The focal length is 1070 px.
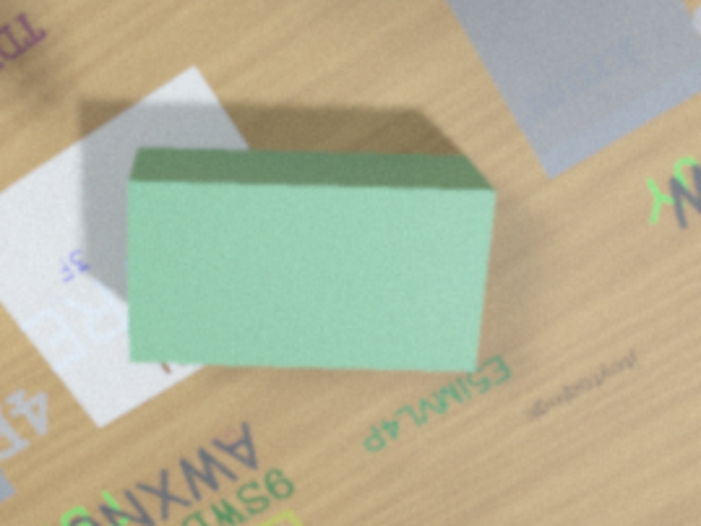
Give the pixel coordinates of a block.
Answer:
(306, 259)

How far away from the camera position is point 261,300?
232 mm

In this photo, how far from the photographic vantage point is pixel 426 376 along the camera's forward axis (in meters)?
0.28

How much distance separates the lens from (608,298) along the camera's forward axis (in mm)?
273

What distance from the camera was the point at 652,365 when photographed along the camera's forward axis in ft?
0.92
